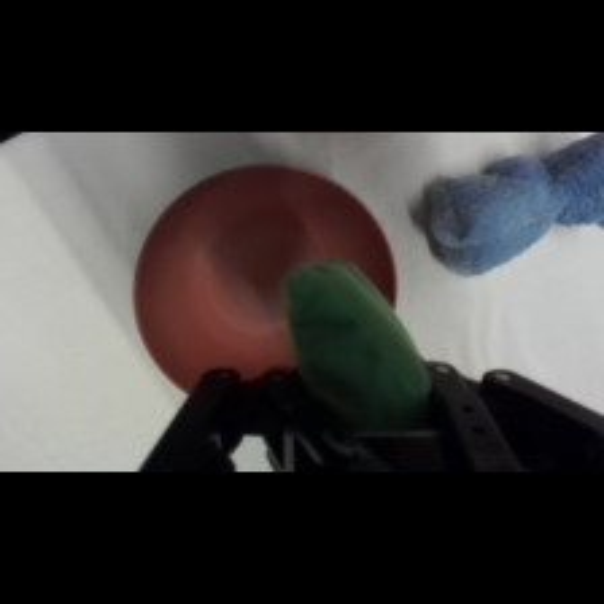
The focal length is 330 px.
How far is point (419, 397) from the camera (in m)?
0.107
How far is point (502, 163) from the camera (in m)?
0.252
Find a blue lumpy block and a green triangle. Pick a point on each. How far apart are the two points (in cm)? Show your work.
Blue lumpy block: at (505, 217), depth ~ 23.1 cm
Green triangle: at (357, 343), depth ~ 11.4 cm
Difference across the image ~ 14.6 cm
Depth difference = 23.1 - 11.4 = 11.7 cm
Distance = sqrt(difference across the image**2 + depth difference**2) = sqrt(14.6**2 + 11.7**2) = 18.7 cm
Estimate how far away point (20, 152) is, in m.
0.224
